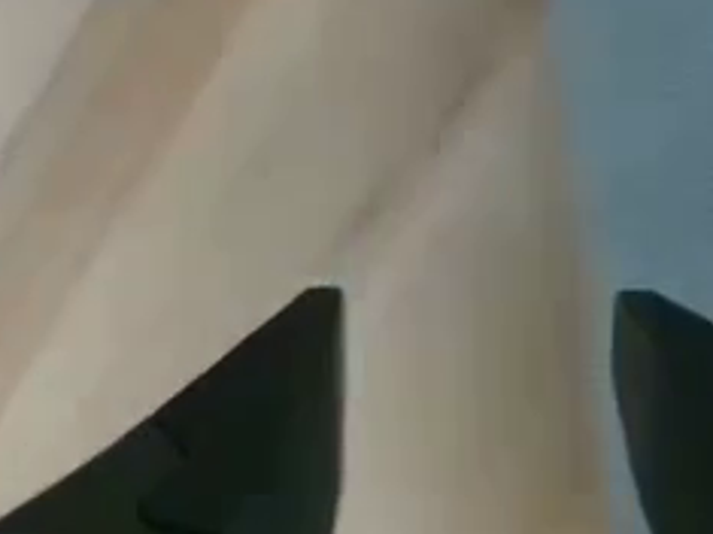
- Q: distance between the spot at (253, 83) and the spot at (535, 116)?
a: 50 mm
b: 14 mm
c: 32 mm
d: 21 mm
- a
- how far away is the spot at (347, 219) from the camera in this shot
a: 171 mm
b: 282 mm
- a
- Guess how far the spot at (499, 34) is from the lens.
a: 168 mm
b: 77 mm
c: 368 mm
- a
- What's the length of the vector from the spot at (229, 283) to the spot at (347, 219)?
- 23 mm
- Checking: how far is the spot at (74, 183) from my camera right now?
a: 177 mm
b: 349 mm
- a
